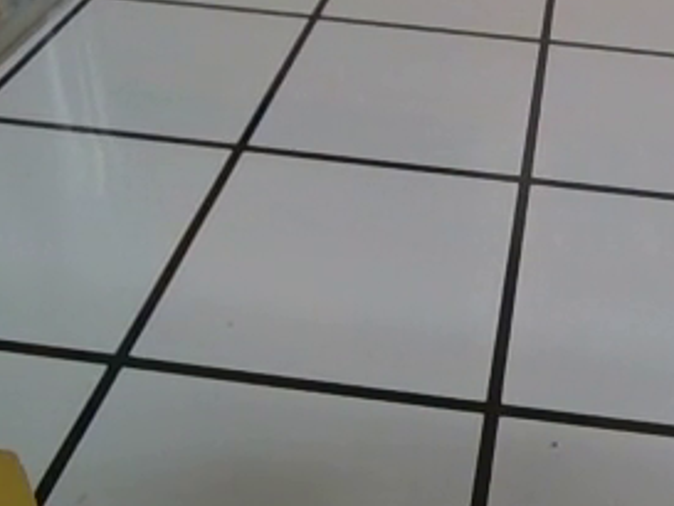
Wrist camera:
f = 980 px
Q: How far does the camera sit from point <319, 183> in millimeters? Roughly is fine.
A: 331 mm
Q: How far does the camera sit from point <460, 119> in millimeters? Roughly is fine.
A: 359 mm
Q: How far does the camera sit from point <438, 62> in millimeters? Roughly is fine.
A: 389 mm
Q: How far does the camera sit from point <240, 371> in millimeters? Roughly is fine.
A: 271 mm
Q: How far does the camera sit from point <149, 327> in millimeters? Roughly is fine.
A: 285 mm
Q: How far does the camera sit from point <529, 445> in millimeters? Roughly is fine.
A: 246 mm
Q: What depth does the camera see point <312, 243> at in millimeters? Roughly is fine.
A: 309 mm
